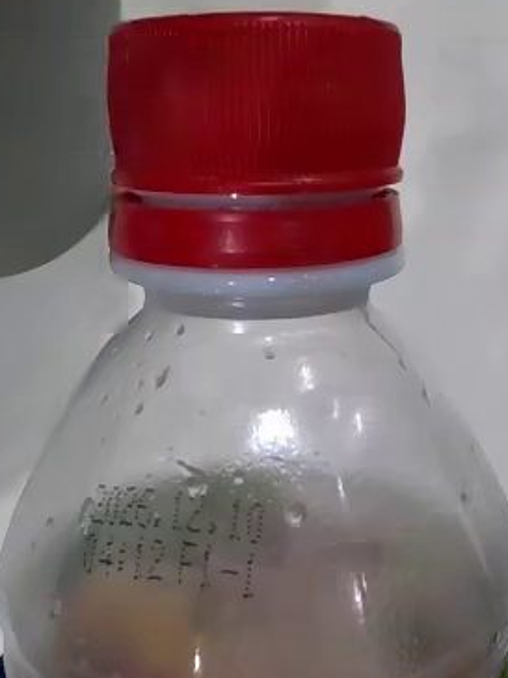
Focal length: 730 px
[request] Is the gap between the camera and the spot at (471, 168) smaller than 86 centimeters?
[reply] Yes.
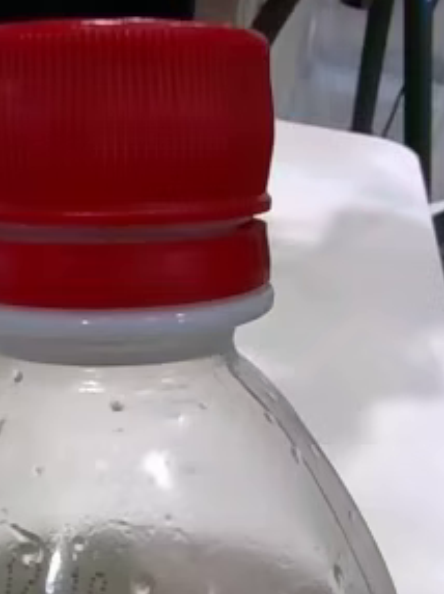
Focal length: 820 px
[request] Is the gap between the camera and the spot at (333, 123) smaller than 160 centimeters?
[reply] No.
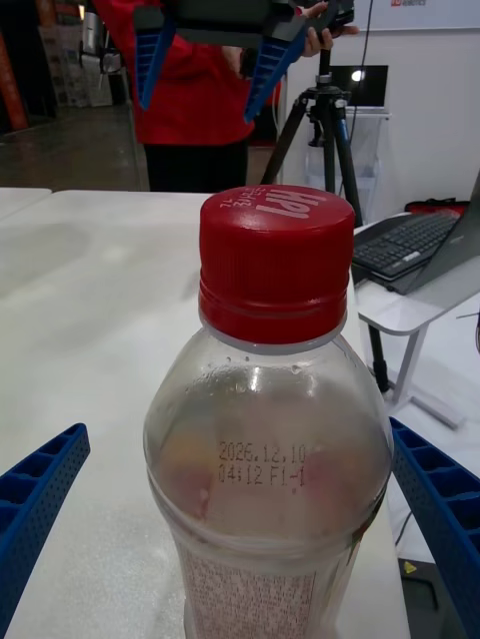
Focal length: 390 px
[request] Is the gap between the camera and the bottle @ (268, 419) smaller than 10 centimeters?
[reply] Yes.
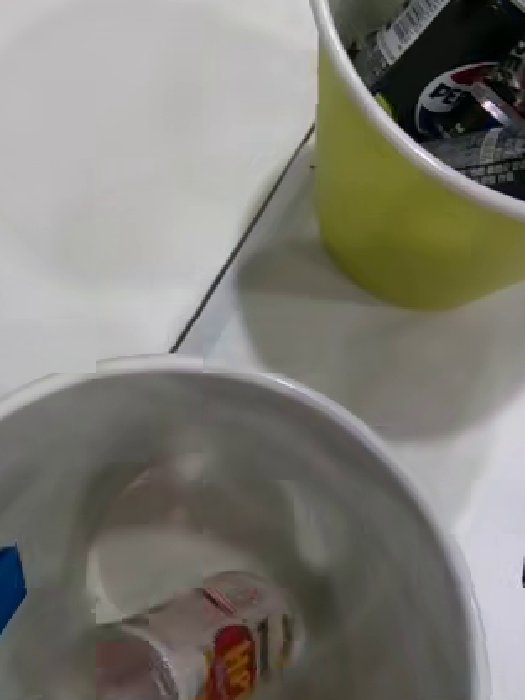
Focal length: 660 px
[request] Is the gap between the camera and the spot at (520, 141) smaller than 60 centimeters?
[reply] Yes.
